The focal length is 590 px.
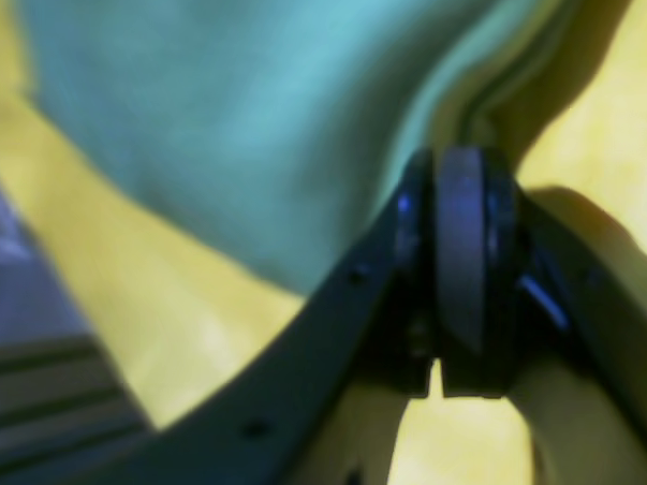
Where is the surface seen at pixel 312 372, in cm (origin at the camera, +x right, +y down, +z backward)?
(-0.1, 1.5, -6.9)

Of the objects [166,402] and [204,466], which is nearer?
[204,466]

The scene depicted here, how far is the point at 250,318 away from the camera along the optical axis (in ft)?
0.61

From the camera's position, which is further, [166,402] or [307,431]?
[166,402]

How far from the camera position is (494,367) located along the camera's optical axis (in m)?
0.09

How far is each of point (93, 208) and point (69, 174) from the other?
2.0 cm

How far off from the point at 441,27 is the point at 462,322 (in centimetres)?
6.8

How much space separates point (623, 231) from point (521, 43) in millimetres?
47

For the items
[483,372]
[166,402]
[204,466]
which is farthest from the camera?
[166,402]

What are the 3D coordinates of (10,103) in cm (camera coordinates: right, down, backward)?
(-12.1, -5.6, -27.0)

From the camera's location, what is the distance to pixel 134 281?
21.9cm

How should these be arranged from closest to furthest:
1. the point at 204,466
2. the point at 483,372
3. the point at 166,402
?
the point at 204,466 < the point at 483,372 < the point at 166,402

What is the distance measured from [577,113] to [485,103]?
0.072ft

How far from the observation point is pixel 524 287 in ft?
0.29

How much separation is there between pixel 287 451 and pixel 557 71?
105 millimetres

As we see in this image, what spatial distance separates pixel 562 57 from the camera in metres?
0.12

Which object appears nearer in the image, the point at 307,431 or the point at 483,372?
the point at 307,431

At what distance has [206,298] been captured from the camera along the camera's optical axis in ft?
0.65

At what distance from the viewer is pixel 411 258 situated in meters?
0.09

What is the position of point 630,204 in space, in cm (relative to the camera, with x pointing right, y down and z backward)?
(6.8, -0.8, -12.0)

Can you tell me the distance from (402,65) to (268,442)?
0.10 m

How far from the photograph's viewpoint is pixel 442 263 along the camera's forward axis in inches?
3.63

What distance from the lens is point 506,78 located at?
0.404 ft
